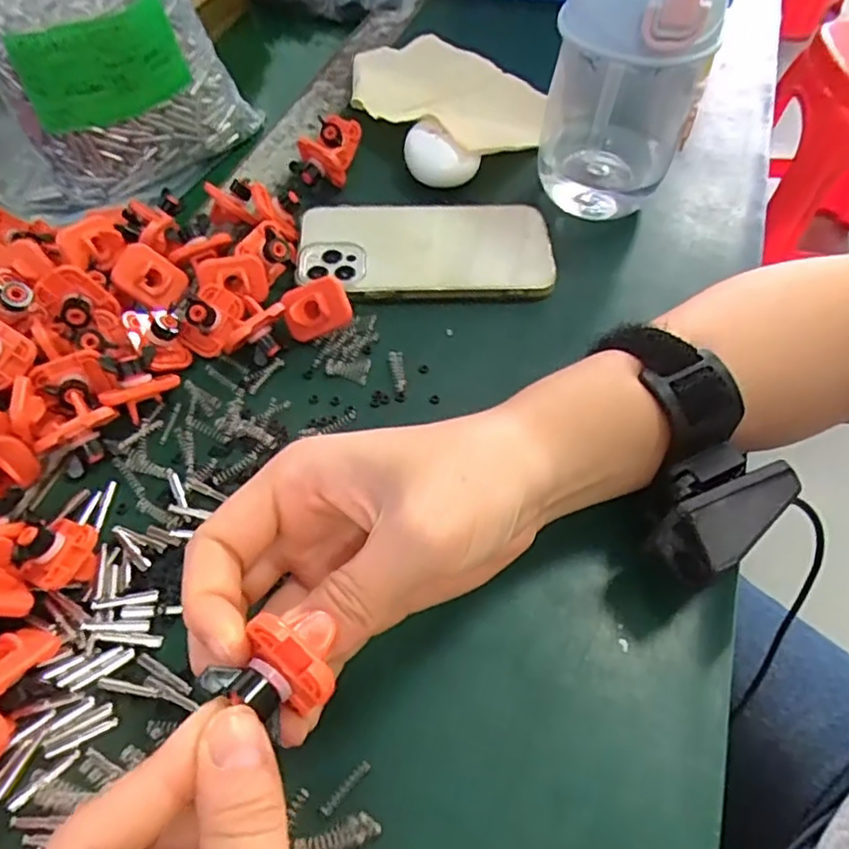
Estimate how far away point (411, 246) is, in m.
0.364
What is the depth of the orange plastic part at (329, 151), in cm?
41.7
